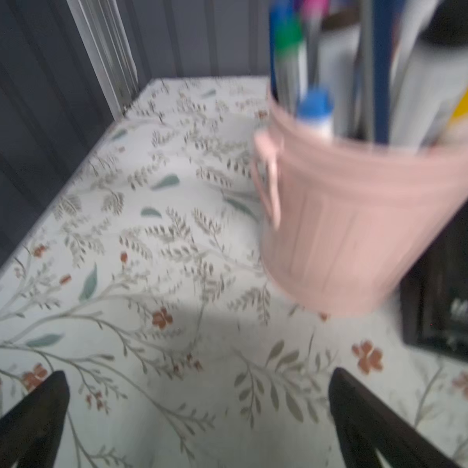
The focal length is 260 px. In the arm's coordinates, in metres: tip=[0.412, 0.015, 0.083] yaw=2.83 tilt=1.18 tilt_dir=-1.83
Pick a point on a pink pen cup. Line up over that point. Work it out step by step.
Pink pen cup: pixel (358, 203)
Where the gripper would land: (213, 414)
Offset right in the picture ≈ 0.066 m
Offset up in the picture ≈ 0.047 m
Picture right, in the arm's axes = (cos(yaw), sin(yaw)) = (cos(2.83), sin(2.83)) = (-0.952, 0.307)
Picture up, in the arm's axes = (-sin(yaw), cos(yaw)) = (-0.307, -0.952)
Move = offset right × picture right + offset up × picture up = 0.066 × (-0.952, 0.307) + 0.047 × (-0.307, -0.952) = (-0.077, -0.024) m
New position = tip + move = (0.412, 0.015) + (-0.077, -0.024) = (0.335, -0.009) m
Distance to move = √((-0.077)² + (-0.024)²) = 0.081 m
Lined up already (within 0.02 m)? 0.081 ≥ 0.02, so no
